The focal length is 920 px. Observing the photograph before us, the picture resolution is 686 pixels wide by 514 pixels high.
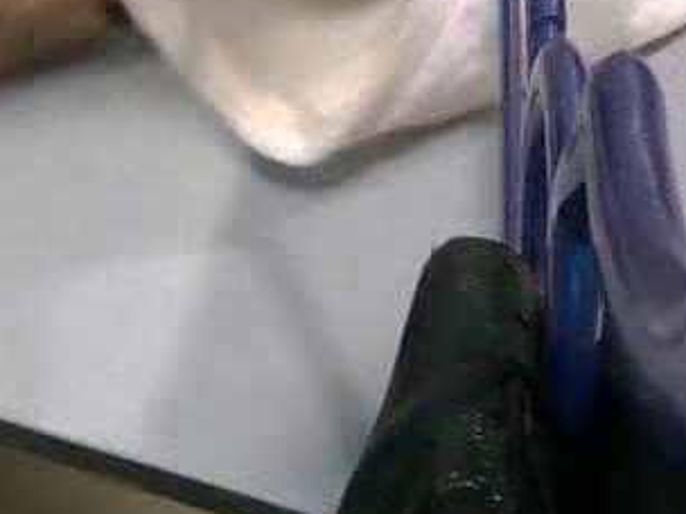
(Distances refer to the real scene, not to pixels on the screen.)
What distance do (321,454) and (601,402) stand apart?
14.6 centimetres

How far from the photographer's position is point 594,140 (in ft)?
0.264

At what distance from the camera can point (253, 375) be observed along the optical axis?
0.753 ft

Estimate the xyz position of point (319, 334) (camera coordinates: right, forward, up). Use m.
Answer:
(-0.005, 0.232, -0.020)

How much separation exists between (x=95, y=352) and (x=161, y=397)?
2.5 centimetres

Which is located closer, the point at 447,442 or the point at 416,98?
the point at 447,442

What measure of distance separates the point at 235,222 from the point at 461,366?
0.645ft

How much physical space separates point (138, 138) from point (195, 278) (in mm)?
64

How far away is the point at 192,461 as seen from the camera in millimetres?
219

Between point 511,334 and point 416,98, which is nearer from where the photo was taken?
point 511,334

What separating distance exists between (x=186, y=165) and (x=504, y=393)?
22.3cm

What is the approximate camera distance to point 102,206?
0.910 ft

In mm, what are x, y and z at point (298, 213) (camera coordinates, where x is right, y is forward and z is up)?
(-12, 259, 12)

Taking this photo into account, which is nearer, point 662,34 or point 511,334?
point 511,334

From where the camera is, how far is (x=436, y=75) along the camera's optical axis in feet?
0.767

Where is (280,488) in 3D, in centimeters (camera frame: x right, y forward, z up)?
(-1.3, 20.9, -5.2)

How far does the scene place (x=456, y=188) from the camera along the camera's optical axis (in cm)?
25.1

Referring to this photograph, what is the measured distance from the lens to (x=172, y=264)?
257 mm

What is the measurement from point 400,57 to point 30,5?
0.153 m

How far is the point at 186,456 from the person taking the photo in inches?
8.67

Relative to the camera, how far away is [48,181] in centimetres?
28.9
